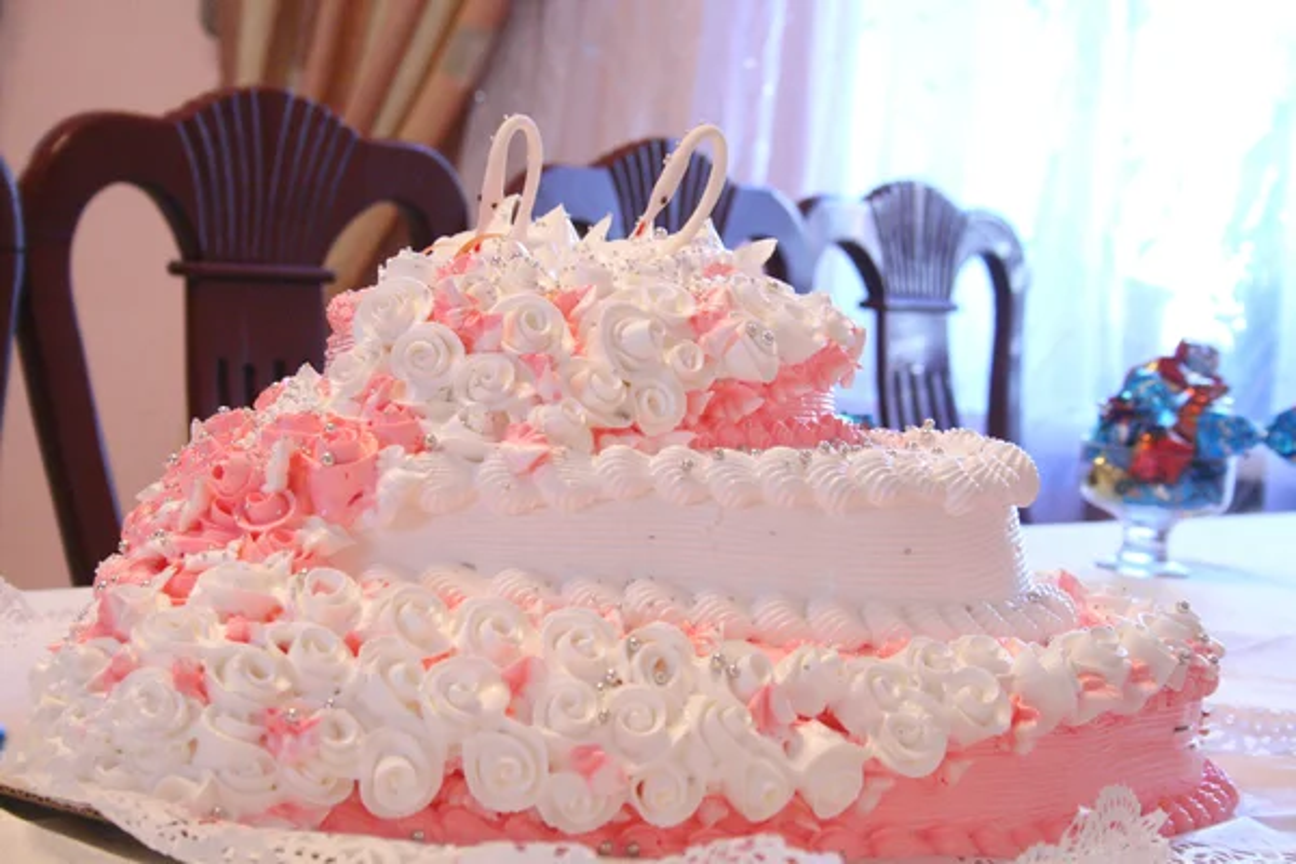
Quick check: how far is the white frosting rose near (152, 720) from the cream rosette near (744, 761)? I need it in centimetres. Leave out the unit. 25
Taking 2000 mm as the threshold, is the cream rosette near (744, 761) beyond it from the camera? No
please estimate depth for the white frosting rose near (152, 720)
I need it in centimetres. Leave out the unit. 94
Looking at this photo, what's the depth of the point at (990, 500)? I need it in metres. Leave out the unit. 1.03
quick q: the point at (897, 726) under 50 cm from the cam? No
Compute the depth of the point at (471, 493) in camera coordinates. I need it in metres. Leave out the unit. 1.00
